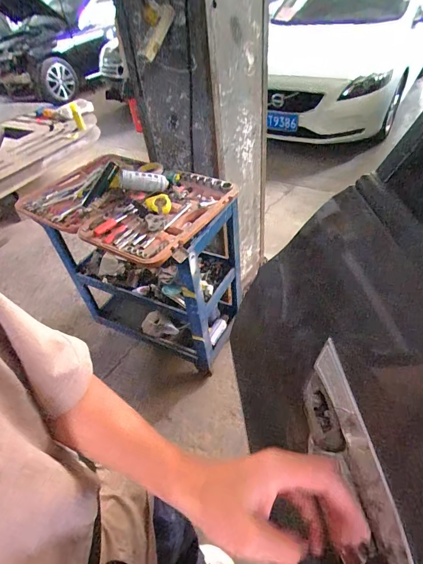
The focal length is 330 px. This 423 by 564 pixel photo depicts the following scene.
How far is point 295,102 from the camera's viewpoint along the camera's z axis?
229.9 centimetres

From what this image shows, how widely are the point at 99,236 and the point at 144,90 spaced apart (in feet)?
2.028

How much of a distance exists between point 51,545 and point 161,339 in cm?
130.7

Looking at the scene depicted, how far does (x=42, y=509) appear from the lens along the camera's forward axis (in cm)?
27.4

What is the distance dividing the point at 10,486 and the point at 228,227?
1.142 meters

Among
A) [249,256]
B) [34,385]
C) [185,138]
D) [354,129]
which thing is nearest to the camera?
[34,385]

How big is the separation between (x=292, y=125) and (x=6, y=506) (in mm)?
2795

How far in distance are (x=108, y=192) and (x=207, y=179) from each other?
0.358m

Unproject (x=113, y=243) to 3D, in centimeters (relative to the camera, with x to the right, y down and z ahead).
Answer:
(-30.2, -11.8, 102.6)

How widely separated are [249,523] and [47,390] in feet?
0.696

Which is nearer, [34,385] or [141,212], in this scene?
[34,385]

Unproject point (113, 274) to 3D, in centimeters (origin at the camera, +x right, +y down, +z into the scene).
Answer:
(-44.0, -3.4, 148.5)

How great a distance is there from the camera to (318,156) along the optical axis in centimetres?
260.7

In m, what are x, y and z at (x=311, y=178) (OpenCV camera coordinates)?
(0.769, -0.794, 2.537)

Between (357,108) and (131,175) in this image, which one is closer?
(131,175)

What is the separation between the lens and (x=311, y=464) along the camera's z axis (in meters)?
0.283

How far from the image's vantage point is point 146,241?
1038 mm

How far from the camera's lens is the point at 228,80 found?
1.140 metres

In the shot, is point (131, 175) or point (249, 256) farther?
point (249, 256)

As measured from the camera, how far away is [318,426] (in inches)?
13.64

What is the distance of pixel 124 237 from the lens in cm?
106.3

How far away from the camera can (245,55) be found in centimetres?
124.1

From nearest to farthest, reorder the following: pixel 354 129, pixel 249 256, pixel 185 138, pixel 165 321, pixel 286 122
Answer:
pixel 185 138 < pixel 165 321 < pixel 249 256 < pixel 354 129 < pixel 286 122
